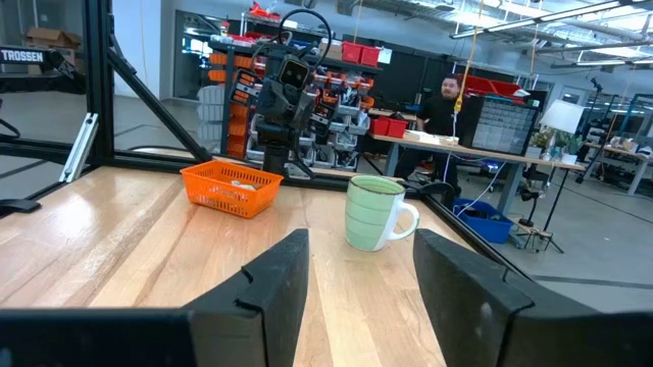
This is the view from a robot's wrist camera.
Prompt: How big is the sideways gap from the hand to the pale green cup, and which way?
a: 5.6 cm right
b: 5.6 cm left
Response: a

